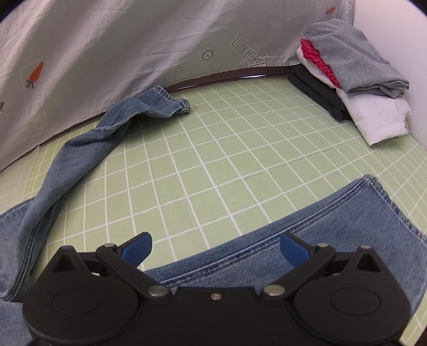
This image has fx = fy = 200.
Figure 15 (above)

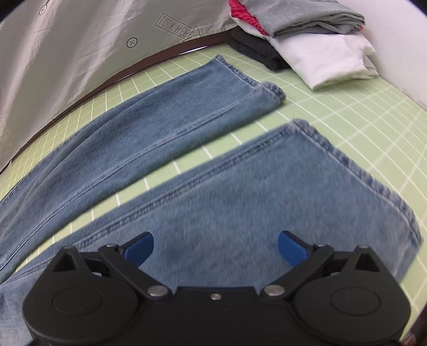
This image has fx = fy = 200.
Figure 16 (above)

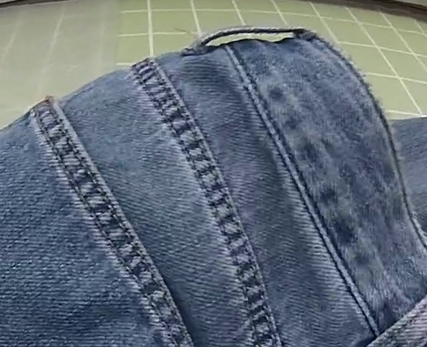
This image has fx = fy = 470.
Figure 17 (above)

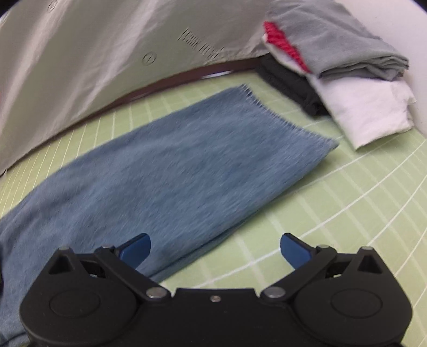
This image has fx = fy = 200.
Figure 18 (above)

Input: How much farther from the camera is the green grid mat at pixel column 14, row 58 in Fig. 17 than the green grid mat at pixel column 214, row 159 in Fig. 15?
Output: 5.1 cm.
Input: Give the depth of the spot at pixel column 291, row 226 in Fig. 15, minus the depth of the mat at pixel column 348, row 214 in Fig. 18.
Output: 4.0 cm.
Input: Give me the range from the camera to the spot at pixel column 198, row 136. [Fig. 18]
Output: 26.5 cm.
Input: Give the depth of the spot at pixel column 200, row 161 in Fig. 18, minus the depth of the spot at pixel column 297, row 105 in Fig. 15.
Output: -17.1 cm.
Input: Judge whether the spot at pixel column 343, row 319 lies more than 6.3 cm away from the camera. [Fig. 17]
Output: Yes.
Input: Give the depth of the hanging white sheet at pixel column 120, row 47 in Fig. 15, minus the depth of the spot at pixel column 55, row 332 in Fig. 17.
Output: 18.3 cm.
